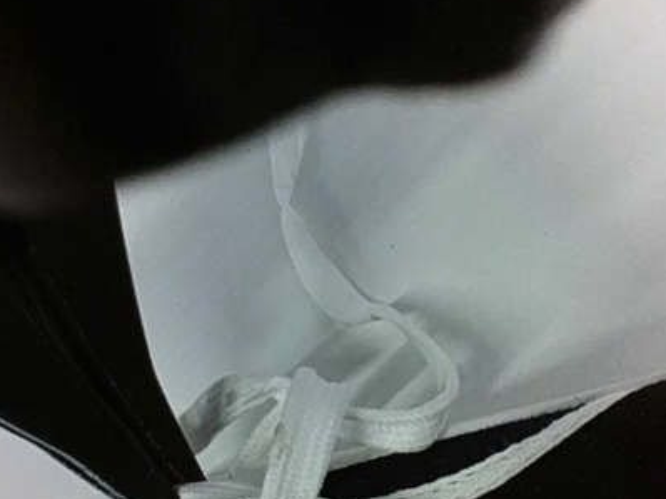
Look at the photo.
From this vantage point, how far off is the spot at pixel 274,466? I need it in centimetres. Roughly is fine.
The camera is 9 centimetres from the spot at pixel 274,466.
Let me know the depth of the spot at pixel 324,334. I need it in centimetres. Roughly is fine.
Its depth is about 16 centimetres.
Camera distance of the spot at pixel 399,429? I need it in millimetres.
The depth is 95 millimetres.
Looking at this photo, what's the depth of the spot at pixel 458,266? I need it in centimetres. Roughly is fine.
Maybe 15 centimetres.
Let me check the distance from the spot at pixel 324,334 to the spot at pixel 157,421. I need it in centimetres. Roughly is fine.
That's roughly 7 centimetres.
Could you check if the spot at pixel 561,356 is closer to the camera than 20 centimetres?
yes
